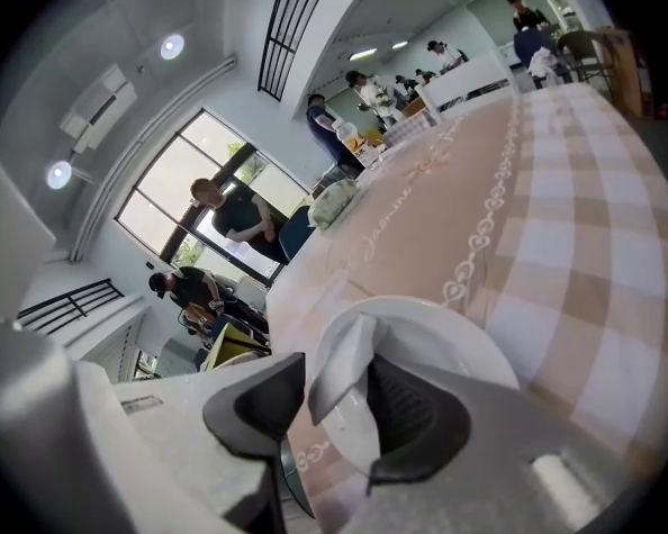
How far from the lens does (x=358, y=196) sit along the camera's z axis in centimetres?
44.2

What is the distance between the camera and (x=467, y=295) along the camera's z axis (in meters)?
0.107

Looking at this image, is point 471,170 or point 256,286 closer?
point 471,170

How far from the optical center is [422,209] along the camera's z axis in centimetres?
20.5

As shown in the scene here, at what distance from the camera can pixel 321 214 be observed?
1.471 ft

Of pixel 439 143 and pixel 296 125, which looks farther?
pixel 296 125

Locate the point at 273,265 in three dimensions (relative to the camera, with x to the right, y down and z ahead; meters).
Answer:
(-1.451, -0.027, 3.968)

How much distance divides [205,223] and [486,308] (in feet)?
14.520

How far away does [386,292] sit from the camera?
0.172 m

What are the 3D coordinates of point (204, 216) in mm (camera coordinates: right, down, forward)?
(-2887, -1128, 3162)

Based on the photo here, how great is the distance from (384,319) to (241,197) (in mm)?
1544

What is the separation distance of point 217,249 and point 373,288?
13.834 ft

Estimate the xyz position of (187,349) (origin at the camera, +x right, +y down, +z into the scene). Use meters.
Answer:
(-3.359, 1.881, 2.945)

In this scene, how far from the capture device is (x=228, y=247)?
351.3 centimetres

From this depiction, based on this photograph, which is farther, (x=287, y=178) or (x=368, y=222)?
(x=287, y=178)

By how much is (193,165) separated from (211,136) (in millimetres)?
806

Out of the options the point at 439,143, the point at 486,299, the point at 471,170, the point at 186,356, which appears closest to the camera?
the point at 486,299

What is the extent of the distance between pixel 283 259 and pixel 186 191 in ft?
11.713

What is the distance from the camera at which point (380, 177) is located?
40.7cm

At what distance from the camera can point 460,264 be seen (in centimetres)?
12.4

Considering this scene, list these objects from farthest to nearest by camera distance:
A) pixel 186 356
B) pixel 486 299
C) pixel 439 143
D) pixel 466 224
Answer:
pixel 186 356 → pixel 439 143 → pixel 466 224 → pixel 486 299

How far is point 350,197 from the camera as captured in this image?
0.459 meters

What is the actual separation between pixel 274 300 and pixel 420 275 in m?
0.392
